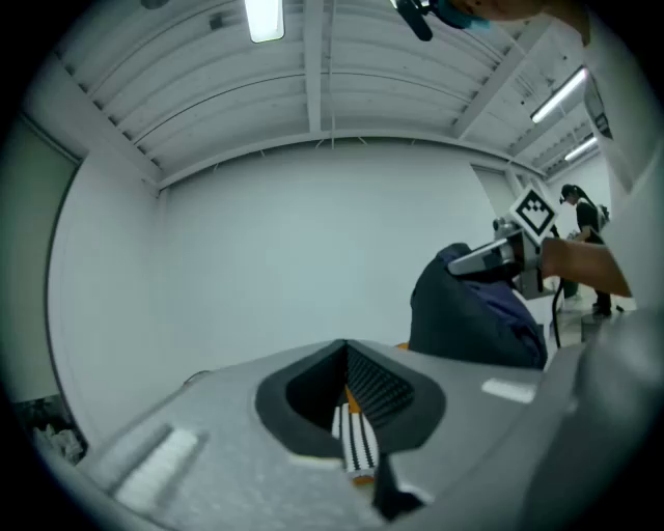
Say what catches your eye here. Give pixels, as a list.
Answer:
- backpack [468,323]

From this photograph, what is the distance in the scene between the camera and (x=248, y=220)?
4.953 feet

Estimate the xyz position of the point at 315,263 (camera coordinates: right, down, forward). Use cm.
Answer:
(-19.6, -1.1, 146.0)

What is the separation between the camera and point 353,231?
155.3 cm

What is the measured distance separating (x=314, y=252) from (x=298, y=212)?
0.481 metres

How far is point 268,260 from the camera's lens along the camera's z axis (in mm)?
1436

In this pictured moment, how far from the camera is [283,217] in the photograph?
1.541 metres

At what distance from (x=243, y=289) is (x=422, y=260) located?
1841mm

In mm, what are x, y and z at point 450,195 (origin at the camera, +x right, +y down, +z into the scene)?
(1576, -967, 1782)

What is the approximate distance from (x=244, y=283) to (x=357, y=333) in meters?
1.163

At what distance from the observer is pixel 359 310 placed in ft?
4.579

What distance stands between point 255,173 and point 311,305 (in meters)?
1.698

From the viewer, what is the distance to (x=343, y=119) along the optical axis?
61.65 inches

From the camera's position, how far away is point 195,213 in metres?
1.477

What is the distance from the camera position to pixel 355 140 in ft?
5.979
